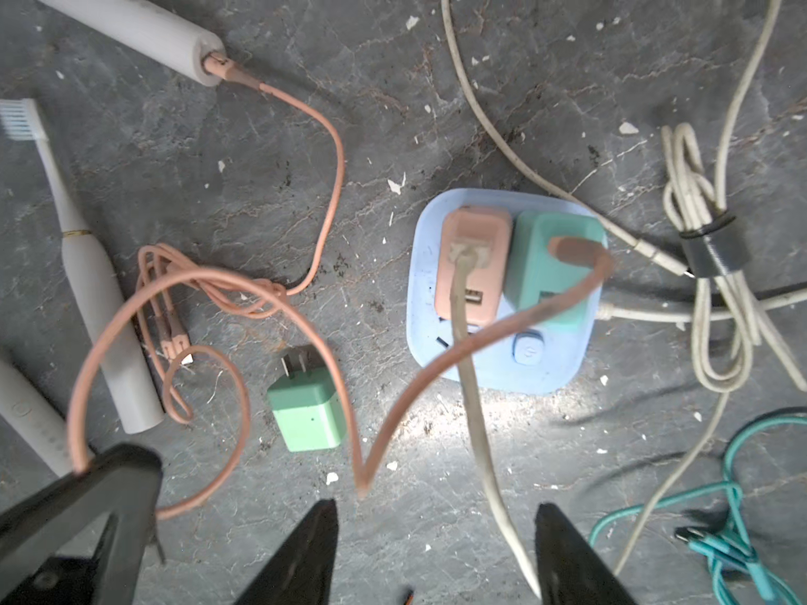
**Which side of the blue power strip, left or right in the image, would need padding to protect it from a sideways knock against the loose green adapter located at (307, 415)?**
left

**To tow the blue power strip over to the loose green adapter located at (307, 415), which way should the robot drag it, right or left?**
left

